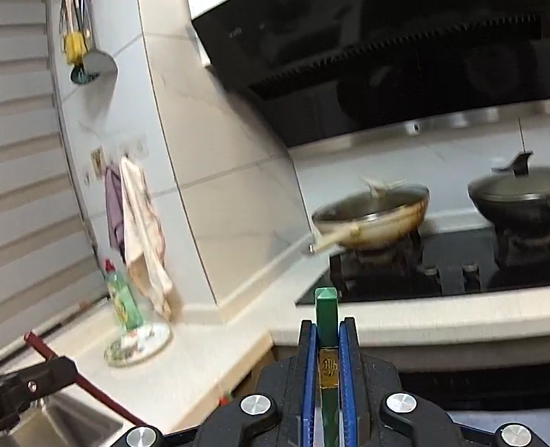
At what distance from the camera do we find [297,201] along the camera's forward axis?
52.96 inches

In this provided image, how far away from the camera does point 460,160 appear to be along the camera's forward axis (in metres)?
1.059

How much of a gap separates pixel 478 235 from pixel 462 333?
0.476m

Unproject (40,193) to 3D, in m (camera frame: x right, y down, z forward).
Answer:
(-0.739, -0.101, 0.990)

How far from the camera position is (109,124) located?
3.060ft

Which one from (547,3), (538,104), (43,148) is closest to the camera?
(547,3)

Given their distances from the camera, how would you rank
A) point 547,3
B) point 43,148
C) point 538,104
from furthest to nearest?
1. point 43,148
2. point 538,104
3. point 547,3

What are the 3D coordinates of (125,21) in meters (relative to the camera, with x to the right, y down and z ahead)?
(-0.408, -0.524, 0.810)

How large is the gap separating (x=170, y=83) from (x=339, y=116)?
20.48 inches

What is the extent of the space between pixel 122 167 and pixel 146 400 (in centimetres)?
57.5

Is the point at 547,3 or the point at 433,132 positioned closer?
the point at 547,3

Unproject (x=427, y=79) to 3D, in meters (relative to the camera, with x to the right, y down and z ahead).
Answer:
(0.412, -0.408, 0.915)

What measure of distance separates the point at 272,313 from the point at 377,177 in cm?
60.1

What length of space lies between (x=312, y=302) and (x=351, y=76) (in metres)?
0.634

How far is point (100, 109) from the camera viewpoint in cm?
94.2

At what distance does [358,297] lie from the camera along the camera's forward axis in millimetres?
847

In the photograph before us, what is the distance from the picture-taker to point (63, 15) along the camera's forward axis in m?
0.814

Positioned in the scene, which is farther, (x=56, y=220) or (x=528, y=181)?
(x=56, y=220)

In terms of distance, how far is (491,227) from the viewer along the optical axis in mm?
1005

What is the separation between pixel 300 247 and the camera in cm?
129.4

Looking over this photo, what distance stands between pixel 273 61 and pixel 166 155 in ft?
1.207

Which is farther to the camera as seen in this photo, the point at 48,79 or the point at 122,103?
the point at 48,79

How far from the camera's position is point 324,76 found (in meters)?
1.001
